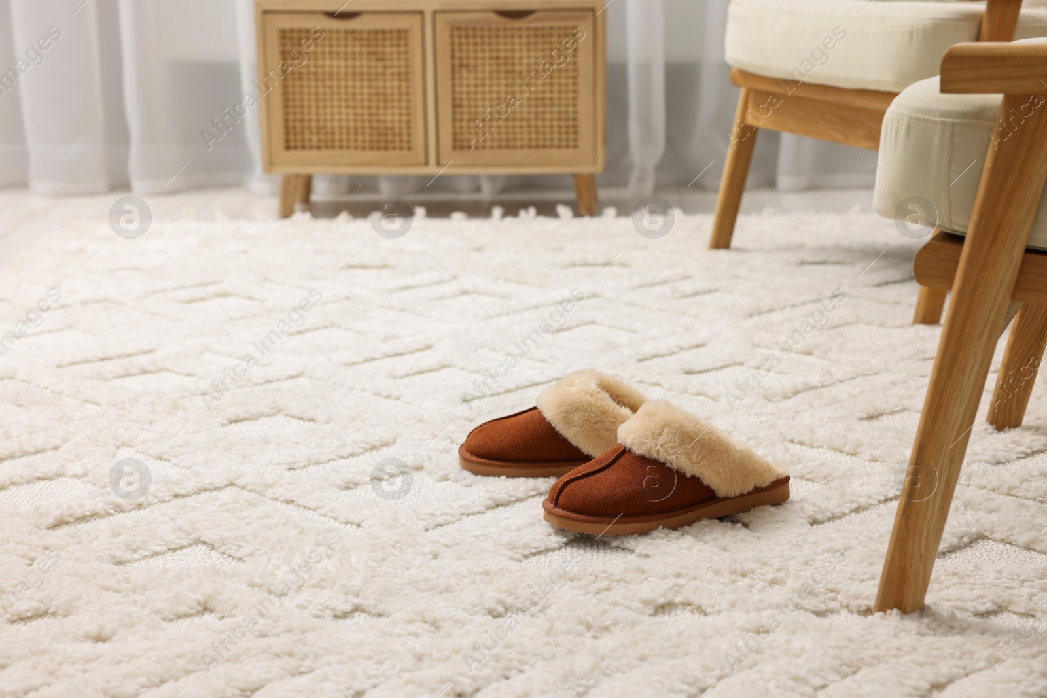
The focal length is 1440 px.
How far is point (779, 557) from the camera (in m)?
1.478
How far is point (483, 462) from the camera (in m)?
1.624
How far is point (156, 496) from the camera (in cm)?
157.8
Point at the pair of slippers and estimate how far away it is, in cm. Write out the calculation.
Position in the image: (622, 458)
Endpoints: (471, 434), (785, 490)
Span in pixels = √((785 − 471)² + (490 − 434)²) = 319 px
Real span ≈ 34.1 cm
Distance from the camera = focal length × real span / span in pixels = 1440 × 34.1 / 319 = 153.9 cm
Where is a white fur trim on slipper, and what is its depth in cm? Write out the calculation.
Position in the image: (695, 450)
Endpoints: (628, 420), (771, 481)
Span in pixels = √((771 − 628)² + (481 − 420)²) = 155 px
Real span ≈ 16.5 cm
Distance from the camera = focal length × real span / span in pixels = 1440 × 16.5 / 155 = 153.3 cm
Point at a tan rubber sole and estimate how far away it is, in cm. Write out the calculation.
Position in the image: (663, 523)
Endpoints: (550, 523), (786, 497)
Span in pixels = √((786 − 550)² + (523 − 497)²) = 237 px
Real span ≈ 25.0 cm
Distance from the camera = focal length × real span / span in pixels = 1440 × 25.0 / 237 = 151.9 cm
